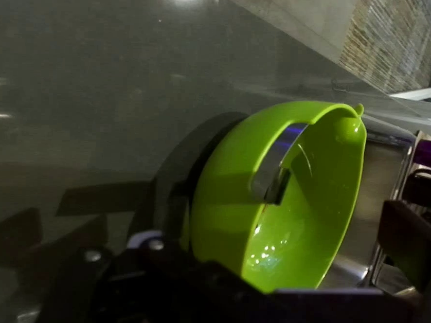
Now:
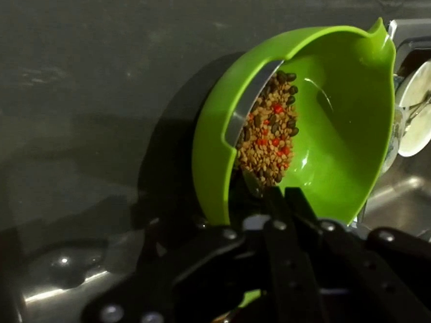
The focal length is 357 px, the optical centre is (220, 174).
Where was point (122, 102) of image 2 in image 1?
[140, 139]
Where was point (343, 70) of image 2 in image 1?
[323, 142]
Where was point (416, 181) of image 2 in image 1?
hidden
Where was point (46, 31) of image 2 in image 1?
[92, 55]
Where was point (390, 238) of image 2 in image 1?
on the gripper
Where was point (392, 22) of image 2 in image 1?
hidden
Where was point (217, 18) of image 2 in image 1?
[230, 78]
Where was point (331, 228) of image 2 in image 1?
on the gripper
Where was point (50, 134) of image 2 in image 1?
[65, 161]
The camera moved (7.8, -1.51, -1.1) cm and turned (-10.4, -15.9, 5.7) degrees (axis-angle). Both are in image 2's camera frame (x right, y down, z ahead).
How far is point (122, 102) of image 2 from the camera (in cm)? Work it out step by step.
Same point in image 1: (140, 139)
Lens distortion: small
Corrected for the turn = (140, 139) rotated by (10.4, 15.9, -5.7) degrees = (233, 76)
Shift in x = 233 - 122 = 111 px
Pixels from centre = 233 - 220 = 13 px
Depth = (focal length * move right - pixels from centre * move ahead) / shift = (357 * 7.8 - 13 * (-1.1)) / 111 = (2784.6 - (-14.3)) / 111 = 2798.9 / 111 = 25.2 cm
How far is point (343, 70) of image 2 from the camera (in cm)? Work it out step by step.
Same point in image 1: (323, 142)
Lens distortion: small
Corrected for the turn = (323, 142) rotated by (10.4, 15.9, -5.7) degrees = (442, 48)
Shift in x = 442 - 343 = 99 px
Pixels from centre = 442 - 220 = 222 px
Depth = (focal length * move right - pixels from centre * move ahead) / shift = (357 * 7.8 - 222 * (-1.1)) / 99 = (2784.6 - (-244.2)) / 99 = 3028.8 / 99 = 30.6 cm
